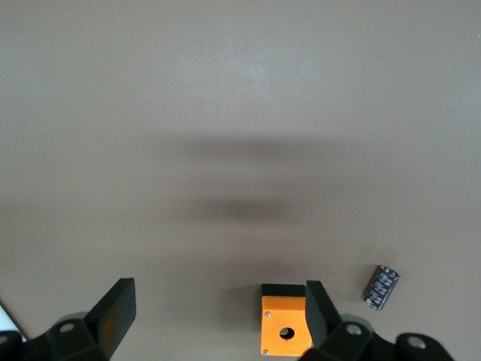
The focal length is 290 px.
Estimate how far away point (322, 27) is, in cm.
36.7
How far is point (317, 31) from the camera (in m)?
0.37
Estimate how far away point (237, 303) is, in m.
0.47
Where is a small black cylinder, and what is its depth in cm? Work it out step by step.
Location: (382, 286)
Opposite edges: (369, 306), (390, 268)
Apparent span = √((390 - 369)² + (306 - 268)²) = 43 px
Actual span ≈ 6.6 cm
Depth = focal length · actual span / apparent span = 290 · 6.6 / 43 = 44.5 cm
